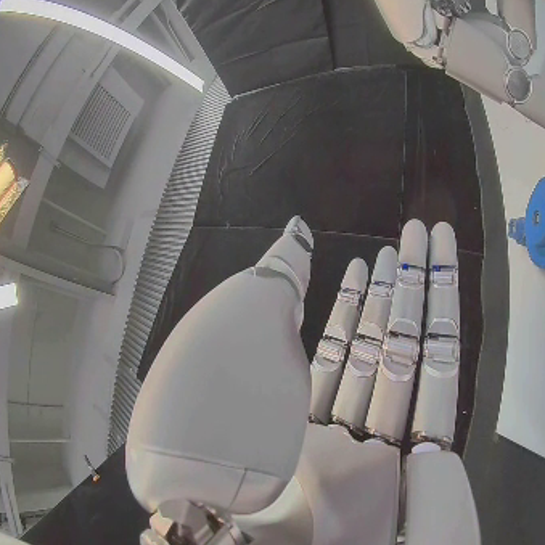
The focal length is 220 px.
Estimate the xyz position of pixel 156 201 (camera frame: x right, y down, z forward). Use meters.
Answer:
(-0.807, -0.404, 1.406)

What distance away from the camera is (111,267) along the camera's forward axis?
1.338 meters

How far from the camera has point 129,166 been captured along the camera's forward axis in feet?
4.775

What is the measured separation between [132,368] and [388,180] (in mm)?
1440

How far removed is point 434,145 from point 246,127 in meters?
0.865

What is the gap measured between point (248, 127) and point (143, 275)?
922 millimetres

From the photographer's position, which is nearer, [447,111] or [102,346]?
[447,111]

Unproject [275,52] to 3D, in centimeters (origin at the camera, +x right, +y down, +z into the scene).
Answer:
(0.3, -87.8, 90.0)

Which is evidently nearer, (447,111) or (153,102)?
(447,111)

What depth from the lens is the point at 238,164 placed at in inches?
40.07

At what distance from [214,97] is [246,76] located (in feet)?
1.301

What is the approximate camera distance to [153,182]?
4.679 feet

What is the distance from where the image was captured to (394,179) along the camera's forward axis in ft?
2.147

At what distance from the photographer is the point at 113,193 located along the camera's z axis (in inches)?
56.14

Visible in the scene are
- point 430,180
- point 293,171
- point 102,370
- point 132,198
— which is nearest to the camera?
point 430,180

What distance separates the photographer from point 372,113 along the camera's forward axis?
2.435ft

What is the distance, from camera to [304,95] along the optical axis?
925mm

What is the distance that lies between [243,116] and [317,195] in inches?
25.37

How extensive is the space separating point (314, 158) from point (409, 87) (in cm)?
49.5

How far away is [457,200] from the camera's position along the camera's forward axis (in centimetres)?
54.0

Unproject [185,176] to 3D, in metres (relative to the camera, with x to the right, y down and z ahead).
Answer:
(-0.533, -0.478, 1.262)

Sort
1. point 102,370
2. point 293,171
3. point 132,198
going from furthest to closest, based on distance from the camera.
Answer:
point 132,198 > point 102,370 > point 293,171

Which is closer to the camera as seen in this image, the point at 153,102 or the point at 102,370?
the point at 102,370
